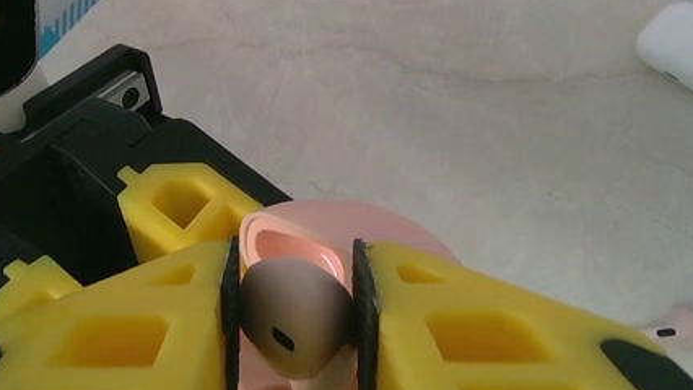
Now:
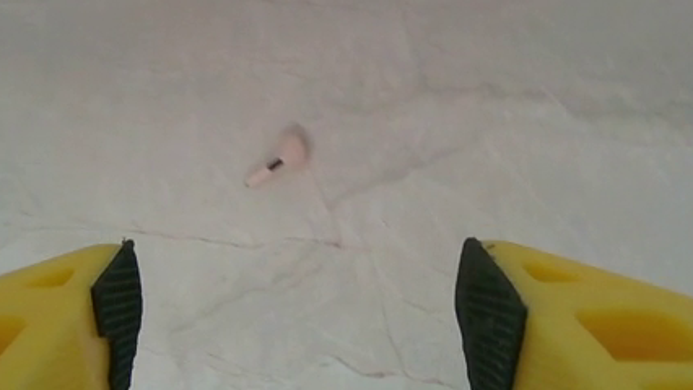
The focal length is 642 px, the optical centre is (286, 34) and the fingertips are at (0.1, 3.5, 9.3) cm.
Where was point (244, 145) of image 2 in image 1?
[628, 299]
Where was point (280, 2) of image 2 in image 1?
out of view
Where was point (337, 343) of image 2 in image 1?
out of view
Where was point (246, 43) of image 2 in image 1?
[654, 203]
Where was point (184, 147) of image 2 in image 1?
[564, 275]
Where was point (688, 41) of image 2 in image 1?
out of view
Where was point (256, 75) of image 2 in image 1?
[658, 238]
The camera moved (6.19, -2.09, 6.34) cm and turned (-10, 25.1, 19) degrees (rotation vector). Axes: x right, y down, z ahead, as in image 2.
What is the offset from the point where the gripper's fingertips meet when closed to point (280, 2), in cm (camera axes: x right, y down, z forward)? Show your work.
Same point in image 1: out of view, so can't triangulate
Estimated depth ≈ 32.7 cm
Right of the camera = (x - centre x) × depth / focal length = (280 - 286) × 32.7 / 642 = -0.3 cm
Down from the camera = (y - centre y) × depth / focal length = (2 - 34) × 32.7 / 642 = -1.6 cm
Offset = (right, down, depth) - fingertips = (-0.3, -1.6, 32.7) - (0.1, 3.5, 9.3) = (-0.4, -5.1, 23.4) cm
Between the fingers? no
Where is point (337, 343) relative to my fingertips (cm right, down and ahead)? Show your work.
Same point in image 1: out of view, so can't triangulate
Estimated depth ≈ 27.0 cm
Right of the camera = (x - centre x) × depth / focal length = (337 - 286) × 27.0 / 642 = 2.1 cm
Down from the camera = (y - centre y) × depth / focal length = (343 - 34) × 27.0 / 642 = 13.0 cm
Offset = (right, down, depth) - fingertips = (2.1, 13.0, 27.0) - (0.1, 3.5, 9.3) = (2.0, 9.5, 17.7) cm
Between the fingers? no
